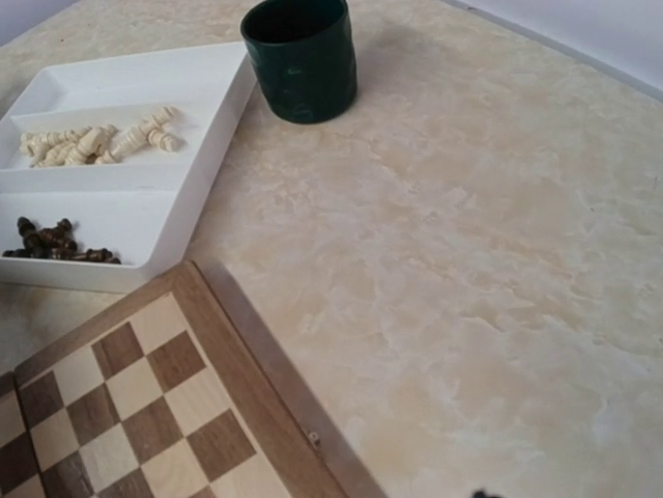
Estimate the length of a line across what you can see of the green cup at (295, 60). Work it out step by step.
Physical size ~ 8.2 cm
Opposite edges: (253, 67), (353, 52)
Size in pixels = sqrt((353 - 253)**2 + (67 - 52)**2) = 101 px
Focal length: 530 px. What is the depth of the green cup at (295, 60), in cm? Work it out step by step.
Distance from the camera = focal length * physical size / size in pixels = 530 * 8.2 / 101 = 43.0 cm
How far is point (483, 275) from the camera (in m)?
0.330
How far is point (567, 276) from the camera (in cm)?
31.8
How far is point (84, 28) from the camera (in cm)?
68.0
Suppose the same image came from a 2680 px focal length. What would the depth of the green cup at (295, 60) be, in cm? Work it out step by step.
Distance from the camera = focal length * physical size / size in pixels = 2680 * 8.2 / 101 = 217.6 cm
